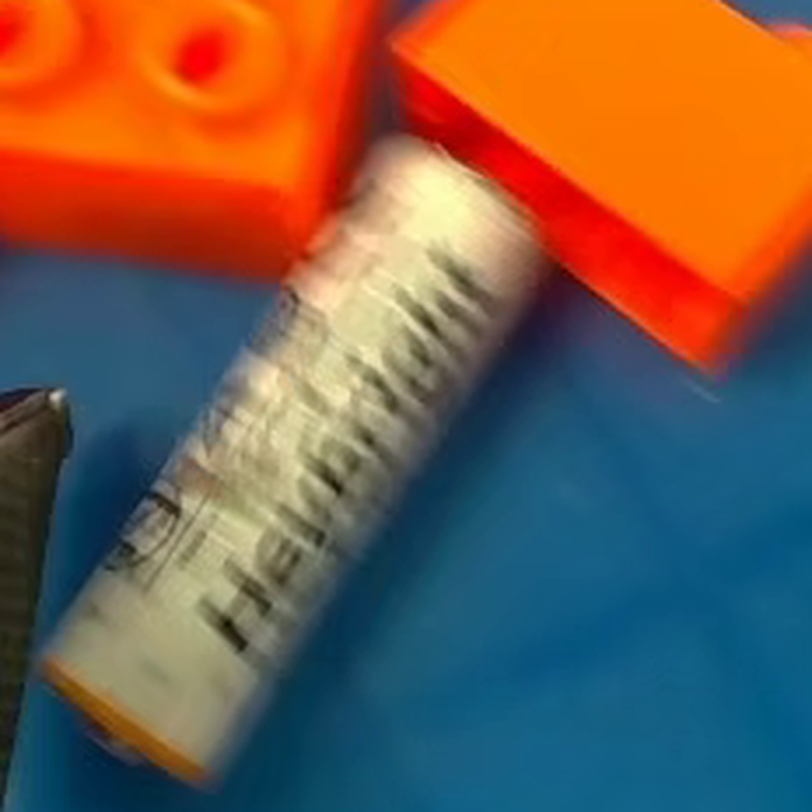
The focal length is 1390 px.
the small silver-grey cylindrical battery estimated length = 4.7 centimeters
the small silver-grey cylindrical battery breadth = 1.5 centimeters
